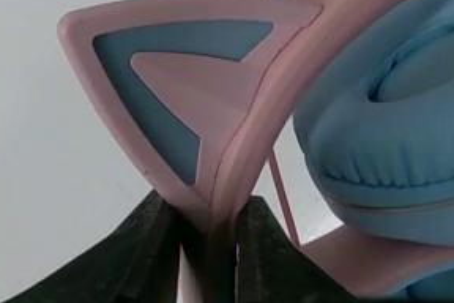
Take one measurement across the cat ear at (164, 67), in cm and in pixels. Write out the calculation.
True size ≈ 4.0 cm
Edges: (65, 16), (247, 110)
Size in the image = √((247 − 65)² + (110 − 16)²) = 205 px
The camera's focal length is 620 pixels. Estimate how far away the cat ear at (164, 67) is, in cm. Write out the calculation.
Depth = focal length × true size ÷ size in the image = 620 × 4.0 ÷ 205 = 12.1 cm
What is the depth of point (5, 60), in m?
0.53
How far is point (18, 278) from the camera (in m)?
0.52
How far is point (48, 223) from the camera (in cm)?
50.9
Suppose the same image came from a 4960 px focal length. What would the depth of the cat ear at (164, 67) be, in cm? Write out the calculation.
Depth = focal length × true size ÷ size in the image = 4960 × 4.0 ÷ 205 = 96.8 cm
